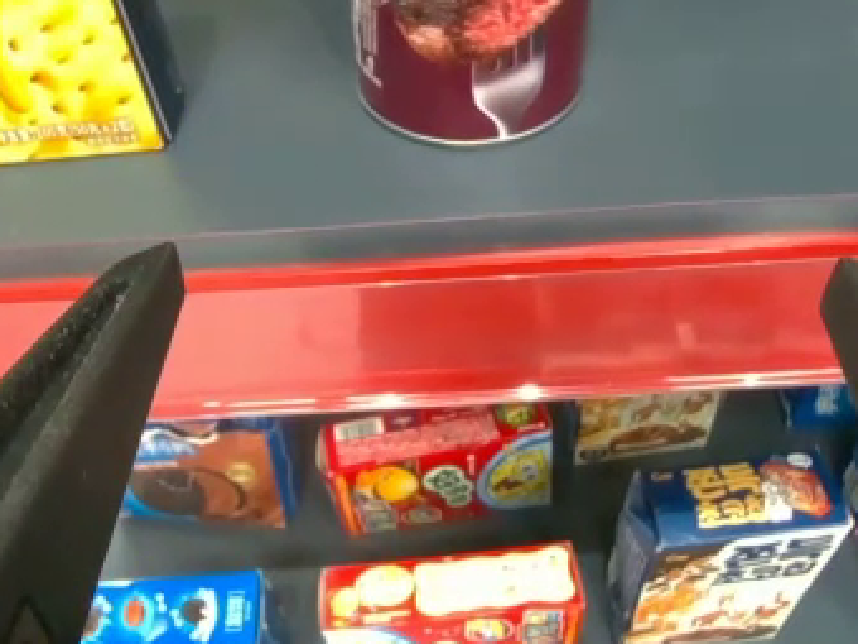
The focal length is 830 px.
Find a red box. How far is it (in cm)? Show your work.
Position in the image: (478, 609)
Endpoints: (321, 628), (585, 600)
Span in the image = sqrt((585 - 321)^2 + (628 - 600)^2) = 265 px
Physical span: about 14.6 cm
Depth = focal length * physical span / span in the image = 830 * 14.6 / 265 = 45.7 cm
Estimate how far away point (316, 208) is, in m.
0.215
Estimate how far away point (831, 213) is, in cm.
21.3
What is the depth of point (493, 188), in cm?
21.6
